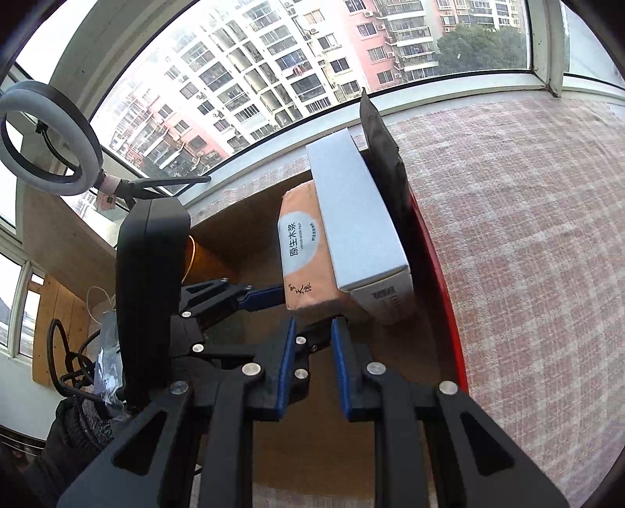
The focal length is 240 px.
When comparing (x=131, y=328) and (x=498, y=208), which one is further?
(x=498, y=208)

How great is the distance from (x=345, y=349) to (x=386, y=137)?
103 mm

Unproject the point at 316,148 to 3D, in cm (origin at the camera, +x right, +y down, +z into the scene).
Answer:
(0.3, -8.1, 16.2)

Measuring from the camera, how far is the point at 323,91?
0.319 metres

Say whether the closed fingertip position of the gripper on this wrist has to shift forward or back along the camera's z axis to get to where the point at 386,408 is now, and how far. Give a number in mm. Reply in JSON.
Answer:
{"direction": "back", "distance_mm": 71}

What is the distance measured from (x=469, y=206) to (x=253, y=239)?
0.251 metres

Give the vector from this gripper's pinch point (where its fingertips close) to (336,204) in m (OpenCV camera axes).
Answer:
(0.012, -0.068, 0.004)

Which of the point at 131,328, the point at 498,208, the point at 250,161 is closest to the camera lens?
the point at 131,328

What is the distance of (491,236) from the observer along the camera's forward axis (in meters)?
0.193

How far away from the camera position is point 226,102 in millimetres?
315

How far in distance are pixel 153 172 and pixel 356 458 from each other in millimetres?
593

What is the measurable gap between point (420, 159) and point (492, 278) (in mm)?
171

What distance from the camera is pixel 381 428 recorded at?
2.12 inches

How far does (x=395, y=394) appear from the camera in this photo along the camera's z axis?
6.4 cm

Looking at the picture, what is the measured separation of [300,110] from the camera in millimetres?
349

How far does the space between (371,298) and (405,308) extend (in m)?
0.056

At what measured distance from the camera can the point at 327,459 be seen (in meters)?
0.176

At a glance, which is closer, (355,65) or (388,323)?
(388,323)

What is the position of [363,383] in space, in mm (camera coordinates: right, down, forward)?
(17, 42, 73)

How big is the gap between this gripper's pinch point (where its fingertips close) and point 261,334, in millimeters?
154

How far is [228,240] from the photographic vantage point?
0.914 feet

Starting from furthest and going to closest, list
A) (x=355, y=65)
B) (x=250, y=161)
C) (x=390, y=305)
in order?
(x=250, y=161)
(x=355, y=65)
(x=390, y=305)

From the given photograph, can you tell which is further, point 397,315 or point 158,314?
point 397,315

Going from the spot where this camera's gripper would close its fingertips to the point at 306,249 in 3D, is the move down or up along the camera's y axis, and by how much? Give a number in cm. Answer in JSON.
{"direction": "up", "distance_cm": 4.4}

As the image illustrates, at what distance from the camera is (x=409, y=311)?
7.12 inches

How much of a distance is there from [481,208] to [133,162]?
0.603m

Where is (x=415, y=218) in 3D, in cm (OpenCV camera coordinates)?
(6.7, -2.8, 14.7)
